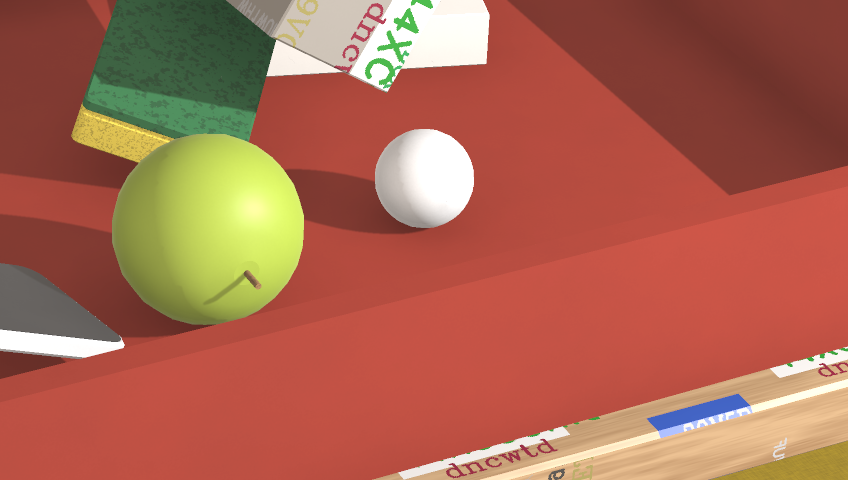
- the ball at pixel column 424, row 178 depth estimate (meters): 1.30
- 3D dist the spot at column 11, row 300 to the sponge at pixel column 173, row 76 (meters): 0.16
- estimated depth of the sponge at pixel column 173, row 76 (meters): 1.33
